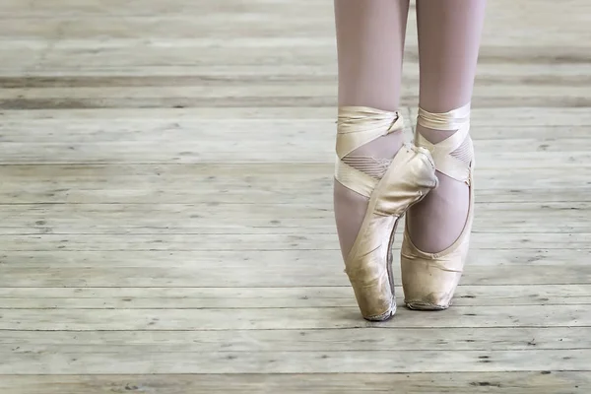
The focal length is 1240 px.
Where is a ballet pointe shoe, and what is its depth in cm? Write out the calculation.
Position in the image: (380, 203)
Edge pixels: (376, 319), (378, 110)
Span in the image = √((378 - 376)² + (319 - 110)²) = 209 px
True span ≈ 27.5 cm
Depth = focal length · true span / span in the image = 1240 · 27.5 / 209 = 163.2 cm
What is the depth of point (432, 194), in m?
1.706
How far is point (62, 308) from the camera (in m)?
1.771
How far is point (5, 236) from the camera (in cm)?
197.2
